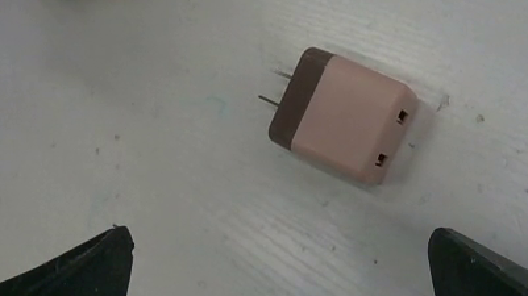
<question>Does the plug at (343, 117) surpass 8 cm in width?</question>
<answer>No.</answer>
<question>Estimate the camera's range to the plug at (343, 117). A rough figure will do.</question>
<answer>19 cm.</answer>
